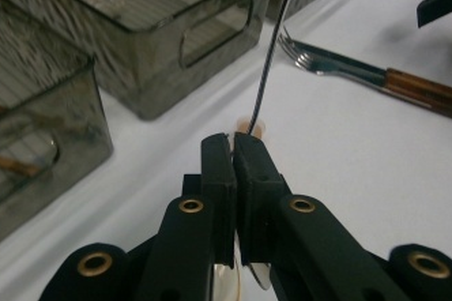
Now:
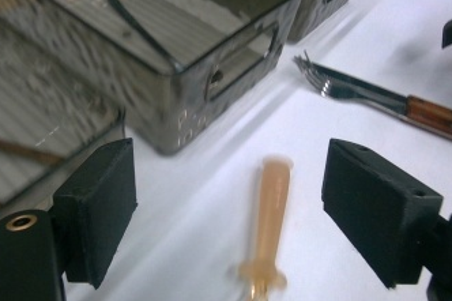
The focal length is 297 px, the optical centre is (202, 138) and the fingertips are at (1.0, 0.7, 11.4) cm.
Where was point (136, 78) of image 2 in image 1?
[112, 40]
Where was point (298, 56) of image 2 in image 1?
[280, 34]
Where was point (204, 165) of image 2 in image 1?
[183, 129]
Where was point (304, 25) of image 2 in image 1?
[285, 4]
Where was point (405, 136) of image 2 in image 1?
[382, 106]
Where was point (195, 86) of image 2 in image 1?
[167, 48]
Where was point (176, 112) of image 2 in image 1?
[150, 73]
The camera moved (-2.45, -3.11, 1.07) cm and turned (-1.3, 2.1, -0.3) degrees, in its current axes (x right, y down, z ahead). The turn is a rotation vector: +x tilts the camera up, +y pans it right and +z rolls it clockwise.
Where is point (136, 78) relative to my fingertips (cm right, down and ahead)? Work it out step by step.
Same point in image 1: (112, 40)
Lens distortion: small
With the camera's turn undone = (112, 40) rotated by (1.3, -2.1, 0.3) degrees = (100, 31)
Shift in y = 31 - 78 = -47 px
Pixels from centre = 31 - 138 = -107 px
Depth = (focal length × move down - pixels from centre × move ahead) / shift = (297 × (-3.11) - (-107) × 1.07) / (-47) = (-923.67 - (-114.49)) / (-47) = -809.18 / (-47) = 17.2 cm
Right of the camera = (x - centre x) × depth / focal length = (136 - 202) × 17.2 / 297 = -3.8 cm
Down from the camera = (y - centre y) × depth / focal length = (78 - 138) × 17.2 / 297 = -3.5 cm
Offset = (right, down, depth) - fingertips = (-3.8, -3.5, 17.2) - (1.0, 0.7, 11.4) = (-4.8, -4.2, 5.8) cm
Between the fingers? no
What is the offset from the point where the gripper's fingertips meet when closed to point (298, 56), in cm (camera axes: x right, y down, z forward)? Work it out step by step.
Same point in image 1: (280, 34)
Lens distortion: small
With the camera's turn undone = (280, 34) rotated by (1.3, -2.1, 0.3) degrees = (270, 28)
Shift in x = 270 - 298 = -28 px
Pixels from centre = 270 - 202 = 68 px
Depth = (focal length × move right - pixels from centre × move ahead) / shift = (297 × (-2.45) - 68 × 1.07) / (-28) = (-727.65 - 72.76) / (-28) = -800.41 / (-28) = 28.6 cm
Right of the camera = (x - centre x) × depth / focal length = (298 - 202) × 28.6 / 297 = 9.2 cm
Down from the camera = (y - centre y) × depth / focal length = (56 - 138) × 28.6 / 297 = -7.9 cm
Offset = (right, down, depth) - fingertips = (9.2, -7.9, 28.6) - (1.0, 0.7, 11.4) = (8.2, -8.6, 17.2) cm
Between the fingers? no
